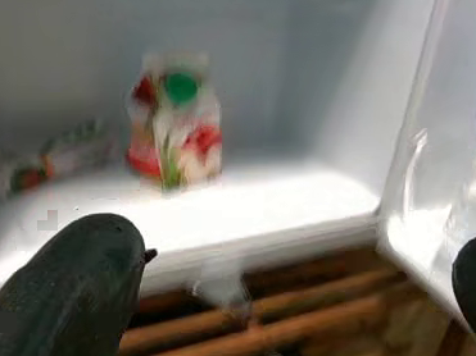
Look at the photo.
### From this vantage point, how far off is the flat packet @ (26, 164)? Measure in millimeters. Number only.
429

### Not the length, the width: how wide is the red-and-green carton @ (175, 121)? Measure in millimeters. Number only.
79

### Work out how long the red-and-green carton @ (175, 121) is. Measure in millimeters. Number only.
116

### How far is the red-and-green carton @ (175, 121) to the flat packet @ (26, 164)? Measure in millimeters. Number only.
129

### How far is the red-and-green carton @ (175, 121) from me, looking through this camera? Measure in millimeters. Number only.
445

